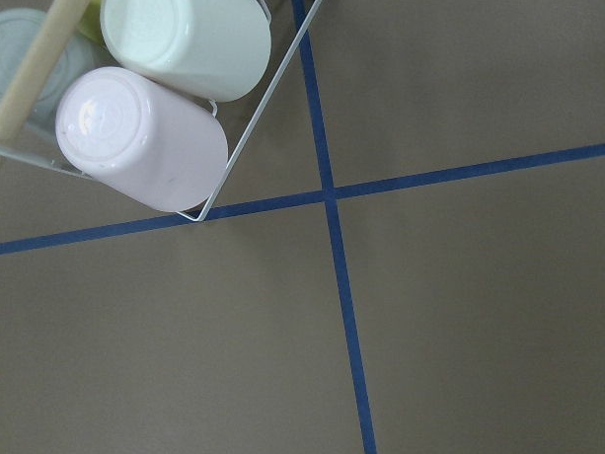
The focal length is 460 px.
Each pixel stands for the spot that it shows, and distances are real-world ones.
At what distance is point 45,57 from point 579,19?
39.5 centimetres

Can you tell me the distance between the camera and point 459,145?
381 mm

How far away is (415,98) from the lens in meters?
0.384

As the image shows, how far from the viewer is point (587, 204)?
0.373 meters

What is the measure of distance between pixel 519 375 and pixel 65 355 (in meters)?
0.387

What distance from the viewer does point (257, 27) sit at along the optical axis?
28.4 cm

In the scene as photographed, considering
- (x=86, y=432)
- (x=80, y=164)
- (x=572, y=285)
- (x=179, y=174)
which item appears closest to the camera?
(x=80, y=164)

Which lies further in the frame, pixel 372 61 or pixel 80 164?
pixel 372 61

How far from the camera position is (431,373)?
38.0 cm

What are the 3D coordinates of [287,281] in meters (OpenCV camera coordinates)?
(-0.013, 0.047, 0.390)

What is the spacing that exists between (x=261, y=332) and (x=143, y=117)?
219 millimetres

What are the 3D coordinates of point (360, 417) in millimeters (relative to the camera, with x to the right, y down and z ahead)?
(49, 160, 384)

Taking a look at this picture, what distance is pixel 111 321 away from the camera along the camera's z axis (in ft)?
1.311

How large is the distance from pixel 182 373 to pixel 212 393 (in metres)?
0.031

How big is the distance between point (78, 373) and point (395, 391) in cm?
27.4

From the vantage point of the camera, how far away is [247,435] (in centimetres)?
39.0

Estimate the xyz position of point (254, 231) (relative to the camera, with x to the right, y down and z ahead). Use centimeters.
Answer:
(-4.1, 0.4, 39.2)

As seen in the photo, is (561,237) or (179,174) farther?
(561,237)

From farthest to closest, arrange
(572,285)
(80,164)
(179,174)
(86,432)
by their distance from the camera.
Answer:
(86,432) → (572,285) → (179,174) → (80,164)

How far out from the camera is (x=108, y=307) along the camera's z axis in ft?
1.312

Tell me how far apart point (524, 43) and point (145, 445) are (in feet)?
1.532

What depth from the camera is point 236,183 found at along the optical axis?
0.394 meters

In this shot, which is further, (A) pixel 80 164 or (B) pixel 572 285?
(B) pixel 572 285
